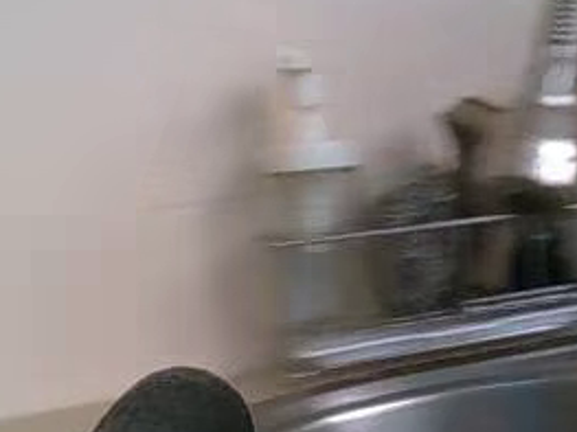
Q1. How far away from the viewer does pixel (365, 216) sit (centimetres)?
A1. approx. 53.9 cm

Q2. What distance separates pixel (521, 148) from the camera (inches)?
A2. approx. 13.4 in

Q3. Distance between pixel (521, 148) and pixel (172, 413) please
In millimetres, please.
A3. approx. 271 mm

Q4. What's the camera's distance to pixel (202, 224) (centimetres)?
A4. approx. 57.3 cm

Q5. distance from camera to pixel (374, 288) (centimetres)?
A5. approx. 54.3 cm

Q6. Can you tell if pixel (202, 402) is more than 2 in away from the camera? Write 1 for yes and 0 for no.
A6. 1

